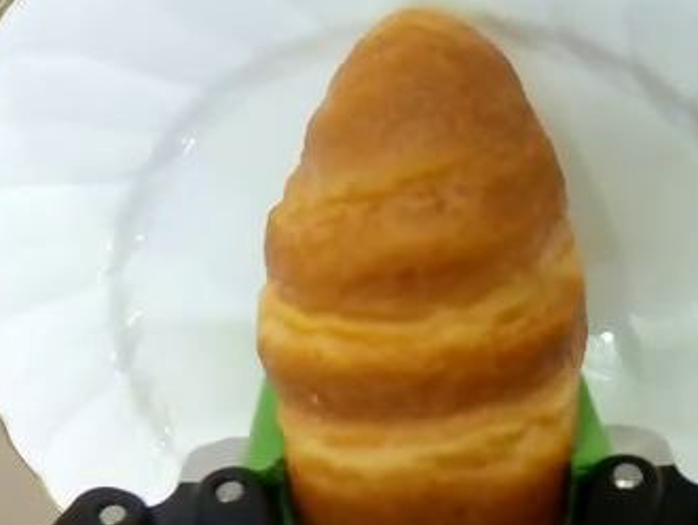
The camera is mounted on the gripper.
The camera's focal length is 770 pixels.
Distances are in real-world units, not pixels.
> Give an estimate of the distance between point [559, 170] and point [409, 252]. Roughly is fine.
That's roughly 3 centimetres.
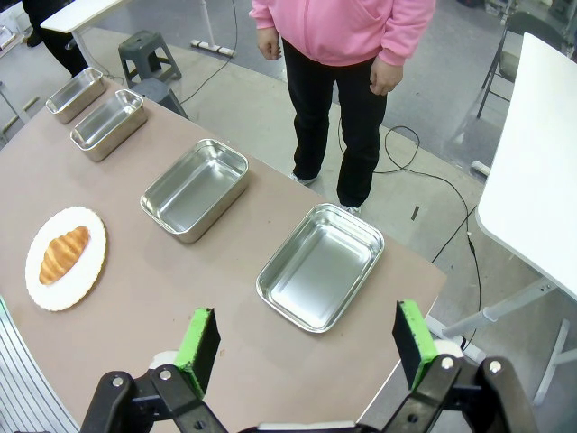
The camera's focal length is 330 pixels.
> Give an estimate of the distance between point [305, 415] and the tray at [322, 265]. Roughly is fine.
That's roughly 24 centimetres.
